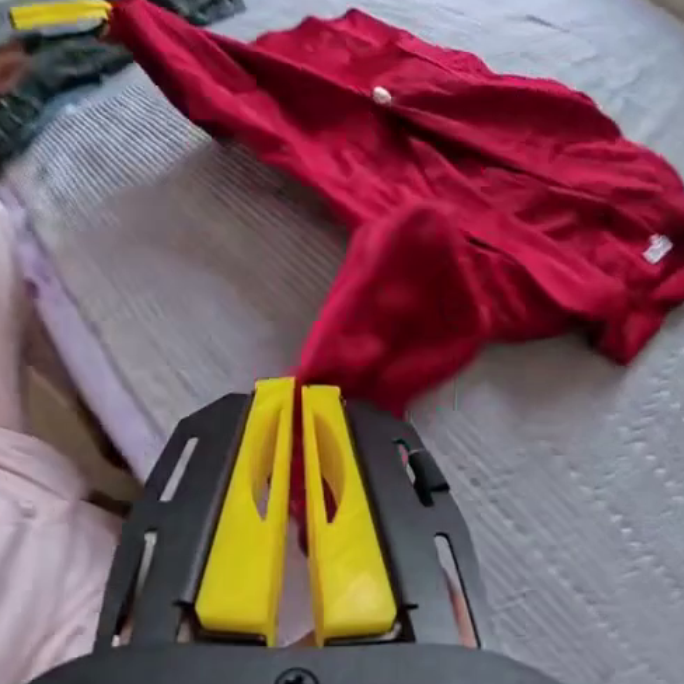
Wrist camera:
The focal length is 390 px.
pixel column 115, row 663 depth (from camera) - 38 mm
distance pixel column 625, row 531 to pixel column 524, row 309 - 206 mm
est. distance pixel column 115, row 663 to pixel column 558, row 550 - 317 mm
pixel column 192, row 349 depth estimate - 334 mm
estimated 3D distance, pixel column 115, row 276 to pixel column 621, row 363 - 506 mm
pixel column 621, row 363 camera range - 315 mm
